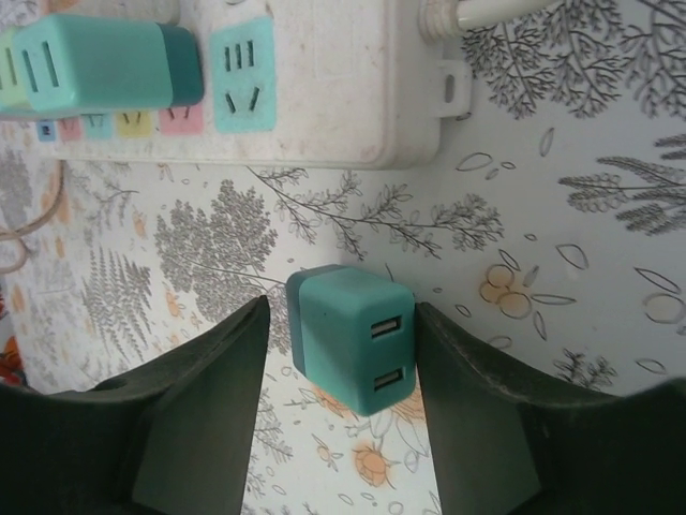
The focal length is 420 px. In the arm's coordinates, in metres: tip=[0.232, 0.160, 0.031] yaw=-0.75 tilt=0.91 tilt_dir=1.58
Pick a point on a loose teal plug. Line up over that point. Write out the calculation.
Loose teal plug: pixel (354, 338)
Where the gripper would land: (340, 310)
Offset right in the picture ~ 0.021 m
Offset up in the picture ~ 0.001 m
Picture right, in the arm's axes = (cos(yaw), sin(yaw)) = (cos(-0.75), sin(-0.75)) = (0.732, -0.682)
Picture up, in the arm's axes = (-sin(yaw), cos(yaw)) = (0.682, 0.732)
Move = offset right * picture right + offset up * picture up = 0.021 * (0.732, -0.682) + 0.001 * (0.682, 0.732) = (0.016, -0.014) m
Target = tip + move = (0.232, 0.160) + (0.016, -0.014) = (0.248, 0.146) m
Distance to move = sqrt(0.016**2 + (-0.014)**2) = 0.021 m
Lined up to begin with (within 0.02 m)? 0.021 >= 0.02, so no
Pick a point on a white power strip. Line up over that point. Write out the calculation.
White power strip: pixel (333, 107)
Where the gripper would land: (340, 310)
Offset right in the picture ~ 0.007 m
Offset up in the picture ~ 0.066 m
Picture right, in the arm's axes = (cos(yaw), sin(yaw)) = (cos(-0.75), sin(-0.75)) = (0.732, -0.682)
Picture up, in the arm's axes = (-sin(yaw), cos(yaw)) = (0.682, 0.732)
Move = offset right * picture right + offset up * picture up = 0.007 * (0.732, -0.682) + 0.066 * (0.682, 0.732) = (0.050, 0.044) m
Target = tip + move = (0.232, 0.160) + (0.050, 0.044) = (0.282, 0.204) m
Distance to move = sqrt(0.050**2 + 0.044**2) = 0.067 m
Lined up to begin with (within 0.02 m)? 0.067 >= 0.02, so no
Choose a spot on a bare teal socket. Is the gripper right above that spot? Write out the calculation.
Bare teal socket: pixel (241, 75)
Where the gripper would land: (340, 310)
Offset right in the picture ~ -0.033 m
Offset up in the picture ~ 0.078 m
Picture right, in the arm's axes = (cos(yaw), sin(yaw)) = (cos(-0.75), sin(-0.75)) = (0.732, -0.682)
Picture up, in the arm's axes = (-sin(yaw), cos(yaw)) = (0.682, 0.732)
Move = offset right * picture right + offset up * picture up = -0.033 * (0.732, -0.682) + 0.078 * (0.682, 0.732) = (0.029, 0.080) m
Target = tip + move = (0.232, 0.160) + (0.029, 0.080) = (0.261, 0.240) m
Distance to move = sqrt(0.029**2 + 0.080**2) = 0.085 m
Lined up (within 0.02 m)? 0.085 >= 0.02, so no
